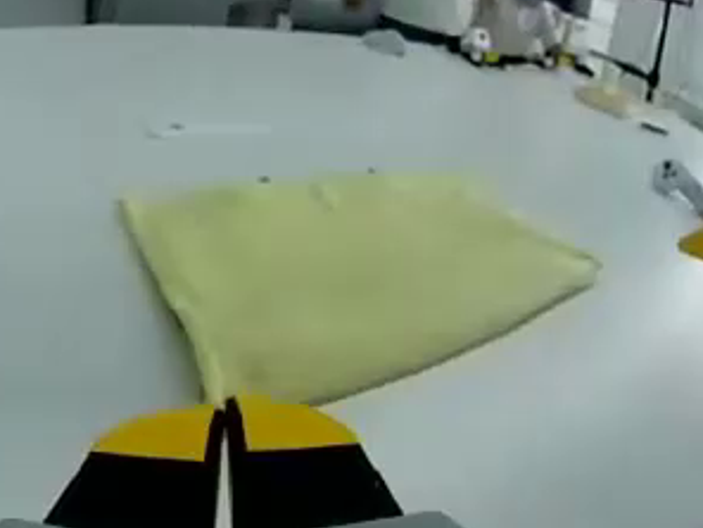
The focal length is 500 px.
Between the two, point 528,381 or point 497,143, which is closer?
point 528,381

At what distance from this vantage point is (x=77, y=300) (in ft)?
0.868

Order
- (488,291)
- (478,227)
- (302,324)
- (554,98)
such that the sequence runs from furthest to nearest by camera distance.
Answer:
1. (554,98)
2. (478,227)
3. (488,291)
4. (302,324)

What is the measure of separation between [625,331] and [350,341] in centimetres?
24.4

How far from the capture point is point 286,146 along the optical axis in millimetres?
521

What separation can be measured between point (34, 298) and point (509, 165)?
569mm

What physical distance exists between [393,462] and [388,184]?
304mm

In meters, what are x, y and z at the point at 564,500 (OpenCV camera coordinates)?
(0.122, 0.128, 0.234)

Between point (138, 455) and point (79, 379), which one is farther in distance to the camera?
point (79, 379)

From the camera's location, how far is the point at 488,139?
70.8 centimetres

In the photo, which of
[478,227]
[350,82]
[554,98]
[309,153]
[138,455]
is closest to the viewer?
[138,455]

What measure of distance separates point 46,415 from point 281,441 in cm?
16.7

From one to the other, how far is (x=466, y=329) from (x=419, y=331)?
3.6 centimetres

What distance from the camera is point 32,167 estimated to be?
0.365 m

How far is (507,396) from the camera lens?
0.958ft

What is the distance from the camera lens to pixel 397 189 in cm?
48.5

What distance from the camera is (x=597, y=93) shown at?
129.4 centimetres

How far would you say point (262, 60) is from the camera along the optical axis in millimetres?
826

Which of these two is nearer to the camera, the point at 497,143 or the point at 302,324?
the point at 302,324

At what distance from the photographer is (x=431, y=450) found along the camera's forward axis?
0.248m

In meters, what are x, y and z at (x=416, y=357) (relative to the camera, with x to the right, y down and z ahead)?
(0.041, 0.056, 0.298)

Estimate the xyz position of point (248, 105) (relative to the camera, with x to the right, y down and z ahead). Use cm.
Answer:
(-12.7, -19.9, 60.5)

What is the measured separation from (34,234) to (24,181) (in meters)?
0.080
